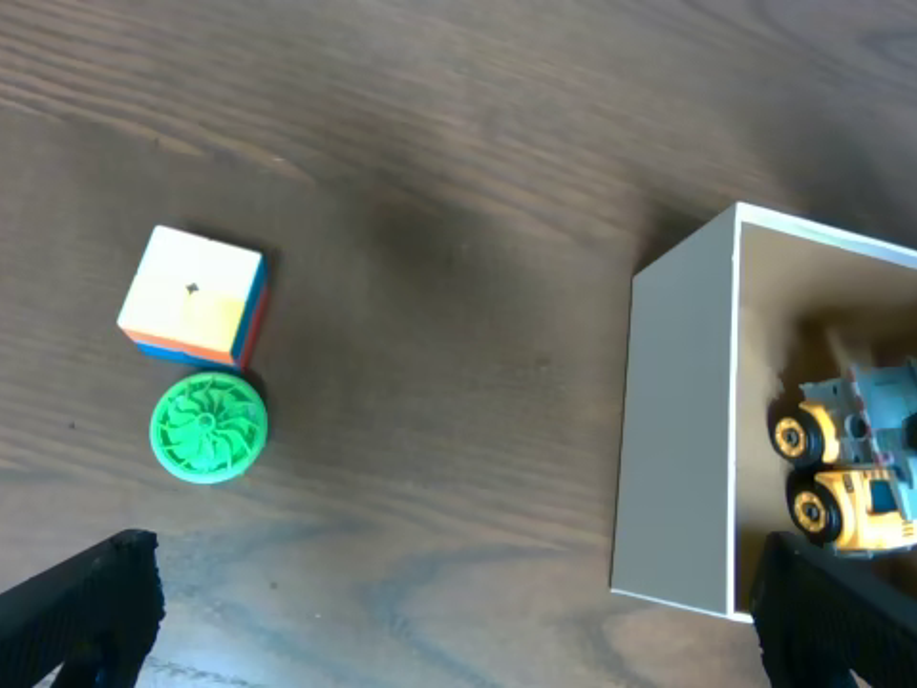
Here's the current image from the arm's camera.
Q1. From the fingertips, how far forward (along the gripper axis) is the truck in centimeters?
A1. 19.5 cm from the fingertips.

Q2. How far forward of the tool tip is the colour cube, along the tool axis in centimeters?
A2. Roughly 18.5 cm.

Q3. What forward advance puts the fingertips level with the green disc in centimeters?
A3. 16.7 cm in the pointing direction.

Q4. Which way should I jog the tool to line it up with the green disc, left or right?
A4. The green disc? left.

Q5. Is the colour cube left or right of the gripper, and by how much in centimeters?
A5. Probably 11.2 cm left.

